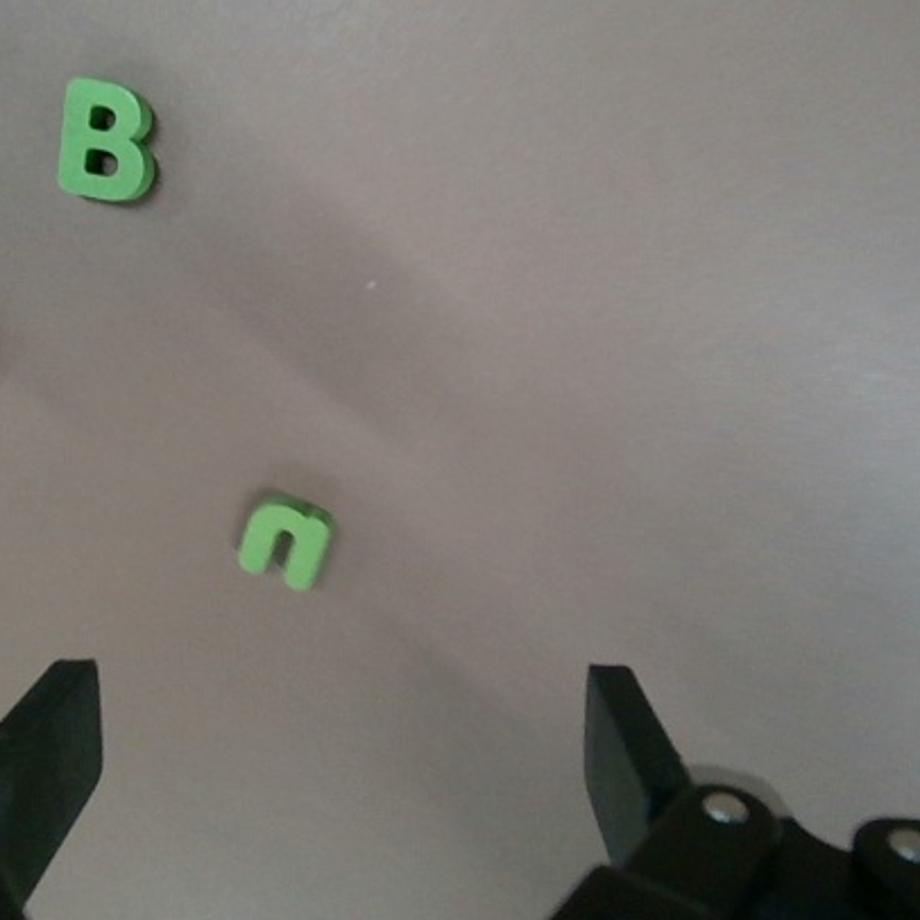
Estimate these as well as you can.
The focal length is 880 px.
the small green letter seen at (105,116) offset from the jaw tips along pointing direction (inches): 3.6
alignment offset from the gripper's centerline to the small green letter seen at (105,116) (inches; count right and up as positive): -2.8, +5.1
